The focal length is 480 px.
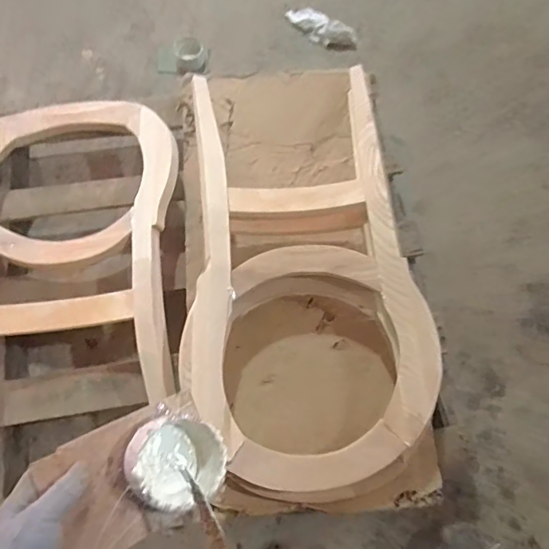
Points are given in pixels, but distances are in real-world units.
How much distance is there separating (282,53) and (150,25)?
0.434 m

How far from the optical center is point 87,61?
58.16 inches

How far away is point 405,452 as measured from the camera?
896mm

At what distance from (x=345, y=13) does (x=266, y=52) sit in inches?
11.98

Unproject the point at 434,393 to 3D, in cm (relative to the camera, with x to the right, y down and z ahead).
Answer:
(29.0, 21.6, 87.1)

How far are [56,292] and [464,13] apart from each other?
1528 millimetres

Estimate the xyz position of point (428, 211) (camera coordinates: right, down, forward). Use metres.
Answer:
(0.440, -0.182, 1.376)

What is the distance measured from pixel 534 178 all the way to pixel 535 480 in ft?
2.599

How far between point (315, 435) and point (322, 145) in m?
0.693

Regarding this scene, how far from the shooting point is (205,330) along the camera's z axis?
2.930ft

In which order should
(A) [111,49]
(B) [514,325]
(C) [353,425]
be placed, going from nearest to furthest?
(C) [353,425] → (B) [514,325] → (A) [111,49]

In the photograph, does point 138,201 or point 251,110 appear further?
point 251,110

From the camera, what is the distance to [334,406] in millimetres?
950

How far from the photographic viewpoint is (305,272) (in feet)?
3.168

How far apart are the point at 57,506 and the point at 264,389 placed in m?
0.612

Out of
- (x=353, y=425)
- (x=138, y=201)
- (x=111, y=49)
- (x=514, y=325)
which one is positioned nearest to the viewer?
(x=353, y=425)

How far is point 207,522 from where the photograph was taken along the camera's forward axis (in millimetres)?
395

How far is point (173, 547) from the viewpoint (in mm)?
1026

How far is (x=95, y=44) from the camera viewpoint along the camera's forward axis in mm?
1510

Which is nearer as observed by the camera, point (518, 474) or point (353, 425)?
point (353, 425)

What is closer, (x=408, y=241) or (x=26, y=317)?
(x=26, y=317)

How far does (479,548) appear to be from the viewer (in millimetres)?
1005

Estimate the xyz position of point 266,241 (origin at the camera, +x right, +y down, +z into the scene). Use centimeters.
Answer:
(-1.8, -7.7, 112.4)
